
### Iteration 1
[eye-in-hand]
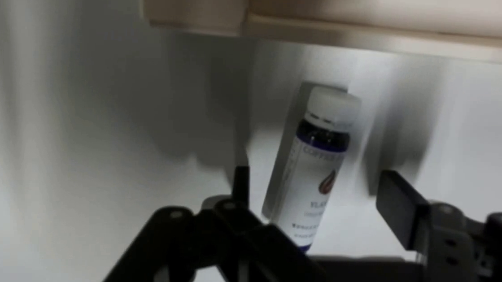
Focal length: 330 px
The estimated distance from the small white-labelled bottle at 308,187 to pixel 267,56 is 6.1 cm.
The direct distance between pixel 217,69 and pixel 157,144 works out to 4.6 cm.

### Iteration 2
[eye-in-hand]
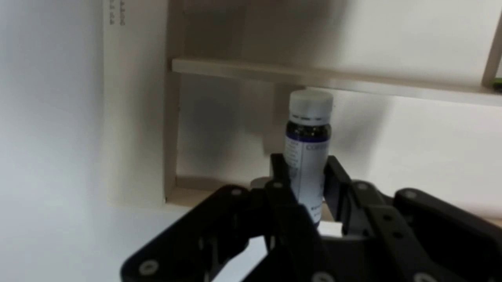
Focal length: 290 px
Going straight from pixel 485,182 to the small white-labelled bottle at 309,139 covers 14.3 cm.
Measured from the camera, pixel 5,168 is 19.9 cm away.
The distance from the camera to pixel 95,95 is 18.8 cm.
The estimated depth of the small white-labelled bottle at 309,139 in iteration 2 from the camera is 14.6 cm.
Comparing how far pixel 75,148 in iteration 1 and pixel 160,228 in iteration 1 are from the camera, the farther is pixel 75,148 in iteration 1.
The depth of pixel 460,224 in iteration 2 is 10.2 cm.
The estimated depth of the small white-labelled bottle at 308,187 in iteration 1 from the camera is 14.7 cm.
